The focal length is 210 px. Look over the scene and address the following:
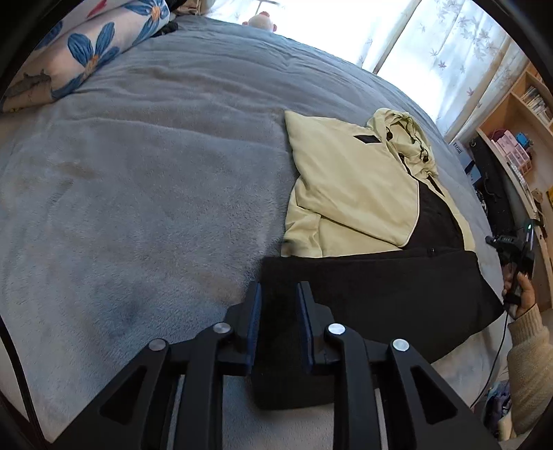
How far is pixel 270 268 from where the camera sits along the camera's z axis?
178mm

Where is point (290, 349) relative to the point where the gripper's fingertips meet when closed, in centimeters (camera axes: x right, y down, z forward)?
(1.2, 5.4, 1.4)

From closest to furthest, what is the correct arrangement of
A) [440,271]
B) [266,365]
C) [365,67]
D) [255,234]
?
[266,365], [255,234], [440,271], [365,67]

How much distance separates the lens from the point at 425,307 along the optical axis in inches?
7.80

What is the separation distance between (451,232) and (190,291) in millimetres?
472

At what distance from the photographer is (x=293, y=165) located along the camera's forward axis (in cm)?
26.8

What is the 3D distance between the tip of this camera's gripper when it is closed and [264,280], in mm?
42

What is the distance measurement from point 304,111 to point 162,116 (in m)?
0.250

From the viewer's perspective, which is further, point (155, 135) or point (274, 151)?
point (274, 151)

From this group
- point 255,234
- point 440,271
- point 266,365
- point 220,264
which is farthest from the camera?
point 440,271

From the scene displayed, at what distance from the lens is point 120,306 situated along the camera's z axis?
0.121 m

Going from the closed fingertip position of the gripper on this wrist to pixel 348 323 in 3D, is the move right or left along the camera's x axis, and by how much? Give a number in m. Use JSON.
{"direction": "right", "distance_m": 0.068}

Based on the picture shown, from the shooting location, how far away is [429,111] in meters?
0.968

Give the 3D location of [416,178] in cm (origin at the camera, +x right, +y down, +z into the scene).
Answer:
(32.6, -12.6, 39.6)

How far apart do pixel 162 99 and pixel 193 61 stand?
0.198m

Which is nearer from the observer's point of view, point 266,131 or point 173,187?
point 173,187

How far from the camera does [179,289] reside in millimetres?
147

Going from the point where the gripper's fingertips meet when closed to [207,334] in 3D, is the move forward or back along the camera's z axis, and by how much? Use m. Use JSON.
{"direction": "back", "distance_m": 0.060}

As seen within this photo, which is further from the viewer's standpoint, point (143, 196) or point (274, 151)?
point (274, 151)

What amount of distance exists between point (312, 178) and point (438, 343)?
26.6cm

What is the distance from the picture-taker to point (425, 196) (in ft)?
1.126

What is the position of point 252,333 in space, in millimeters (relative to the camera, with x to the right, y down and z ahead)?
(-9, 40, 78)

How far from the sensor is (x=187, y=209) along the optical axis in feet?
0.605

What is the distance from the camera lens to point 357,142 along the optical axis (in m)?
0.333

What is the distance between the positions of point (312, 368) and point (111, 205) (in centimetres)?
20.5

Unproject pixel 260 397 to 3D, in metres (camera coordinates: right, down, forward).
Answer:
(-0.010, 0.122, 0.123)

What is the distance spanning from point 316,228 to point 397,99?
3.228 ft
